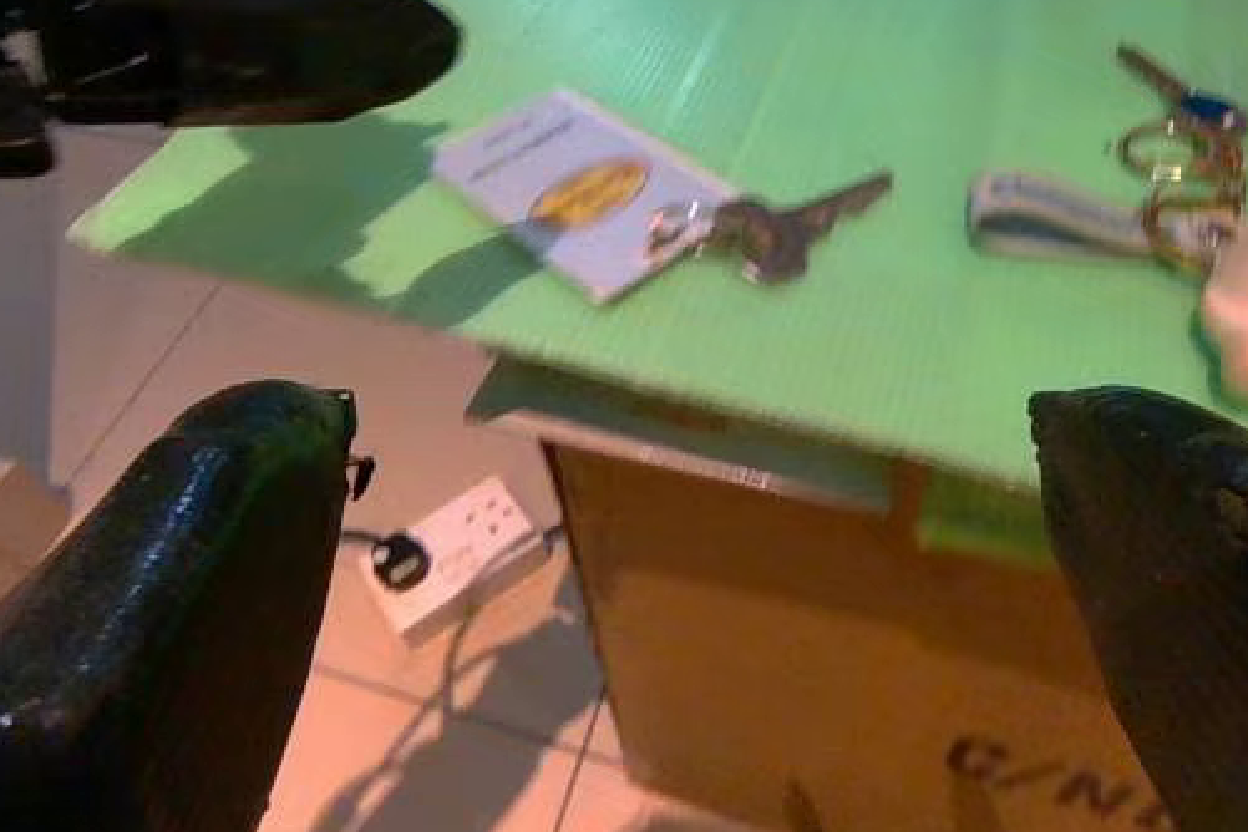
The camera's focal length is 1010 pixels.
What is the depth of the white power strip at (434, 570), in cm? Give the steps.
Actual span ≈ 13.4 cm
Opposite edges: (377, 603), (526, 518)
Span in pixels = √((526 - 377)² + (603 - 518)²) = 172 px
Distance from the camera = focal length · actual span / span in pixels = 1010 · 13.4 / 172 = 78.7 cm
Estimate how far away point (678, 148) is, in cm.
27.4
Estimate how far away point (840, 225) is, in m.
0.25
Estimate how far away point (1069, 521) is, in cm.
9.6
